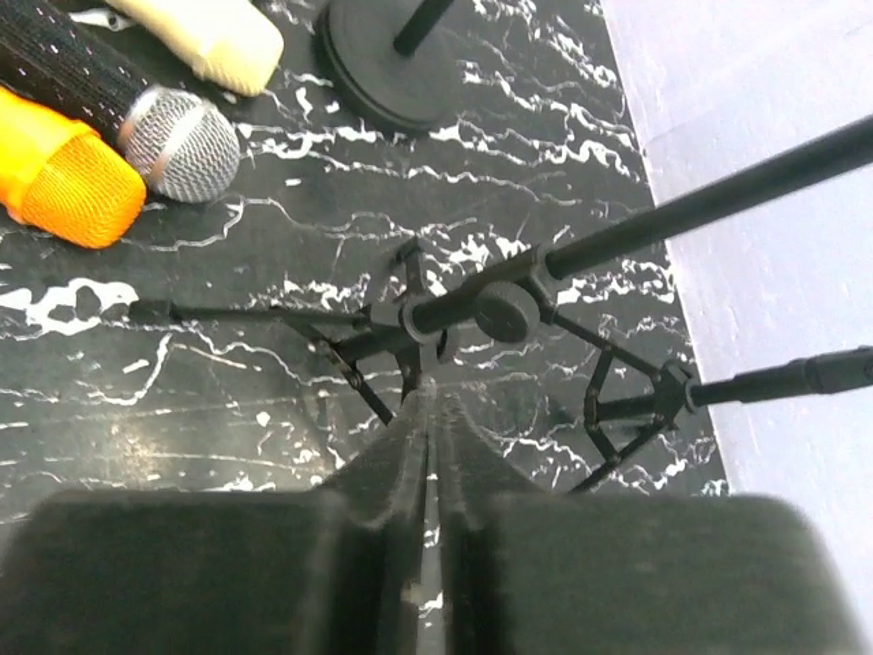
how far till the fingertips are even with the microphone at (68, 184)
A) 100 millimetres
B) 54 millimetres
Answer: A
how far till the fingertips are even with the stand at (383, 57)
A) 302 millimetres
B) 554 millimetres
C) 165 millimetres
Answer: A
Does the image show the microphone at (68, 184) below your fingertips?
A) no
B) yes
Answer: A
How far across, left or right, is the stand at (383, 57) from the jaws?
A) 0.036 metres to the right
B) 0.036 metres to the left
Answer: B
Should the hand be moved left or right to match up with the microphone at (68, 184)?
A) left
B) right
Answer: A
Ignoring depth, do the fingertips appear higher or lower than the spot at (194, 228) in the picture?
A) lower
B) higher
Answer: A
